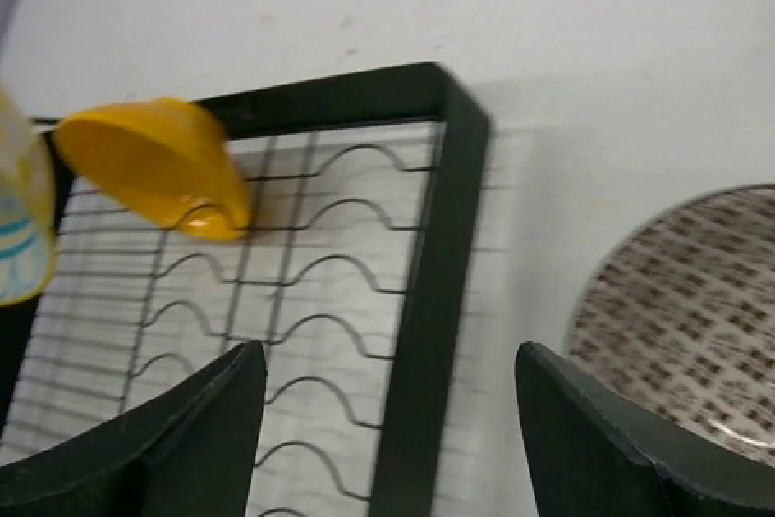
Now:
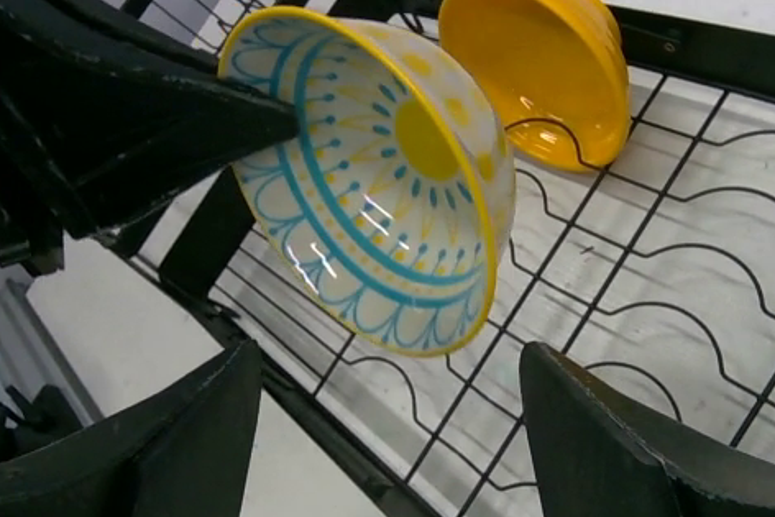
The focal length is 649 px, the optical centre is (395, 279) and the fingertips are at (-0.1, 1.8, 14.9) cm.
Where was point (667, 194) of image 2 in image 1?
[291, 228]
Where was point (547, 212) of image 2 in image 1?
[222, 280]
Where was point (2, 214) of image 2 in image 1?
out of view
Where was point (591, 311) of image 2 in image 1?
[269, 345]
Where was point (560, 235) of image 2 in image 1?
[234, 294]
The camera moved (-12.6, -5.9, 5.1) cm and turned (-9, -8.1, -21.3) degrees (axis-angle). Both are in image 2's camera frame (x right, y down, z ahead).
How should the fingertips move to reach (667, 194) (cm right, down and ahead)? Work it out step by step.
Match in image 1: (291, 228)
Lens distortion: small
With the camera's turn undone = (291, 228) rotated by (9, 8.1, 21.3) degrees = (425, 108)
Parallax in x = 425 - 667 = -242 px
Pixels from centre = 425 - 395 = 30 px
Depth = (focal length × move right - pixels from centre × move ahead) / parallax = (649 × (-12.6) - 30 × 5.1) / (-242) = (-8177.4 - 153) / (-242) = -8330.4 / (-242) = 34.4 cm
Right of the camera = (x - centre x) × depth / focal length = (667 - 395) × 34.4 / 649 = 14.4 cm
Down from the camera = (y - centre y) × depth / focal length = (194 - 279) × 34.4 / 649 = -4.5 cm
Offset = (right, down, depth) - fingertips = (14.4, -4.5, 34.4) - (-0.1, 1.8, 14.9) = (14.5, -6.3, 19.5) cm
Between the fingers? no
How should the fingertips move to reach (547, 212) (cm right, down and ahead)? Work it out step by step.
Match in image 1: (222, 280)
Lens distortion: small
With the camera's turn undone = (222, 280) rotated by (9, 8.1, 21.3) degrees = (343, 135)
Parallax in x = 343 - 547 = -204 px
Pixels from centre = 343 - 395 = -52 px
Depth = (focal length × move right - pixels from centre × move ahead) / parallax = (649 × (-12.6) - (-52) × 5.1) / (-204) = (-8177.4 - (-265.2)) / (-204) = -7912.2 / (-204) = 38.8 cm
Right of the camera = (x - centre x) × depth / focal length = (547 - 395) × 38.8 / 649 = 9.1 cm
Down from the camera = (y - centre y) × depth / focal length = (212 - 279) × 38.8 / 649 = -4.0 cm
Offset = (right, down, depth) - fingertips = (9.1, -4.0, 38.8) - (-0.1, 1.8, 14.9) = (9.2, -5.8, 23.9) cm
Between the fingers? no
